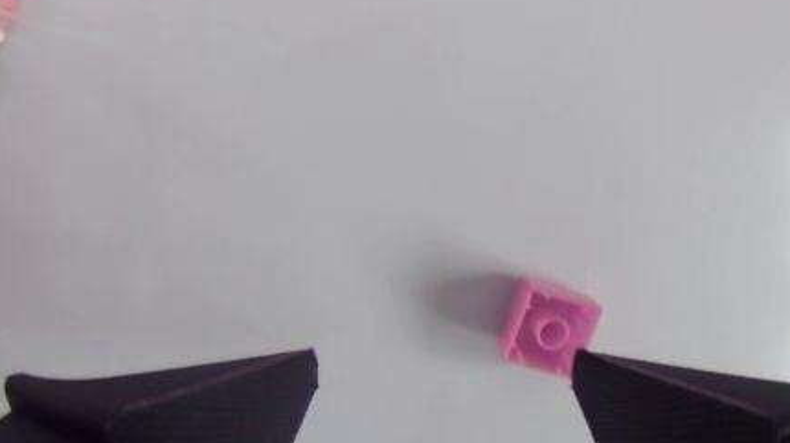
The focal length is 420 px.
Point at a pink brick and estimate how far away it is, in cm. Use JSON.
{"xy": [548, 326], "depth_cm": 16.0}
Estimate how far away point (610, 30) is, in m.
0.15
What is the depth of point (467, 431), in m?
0.19
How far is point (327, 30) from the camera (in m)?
0.16
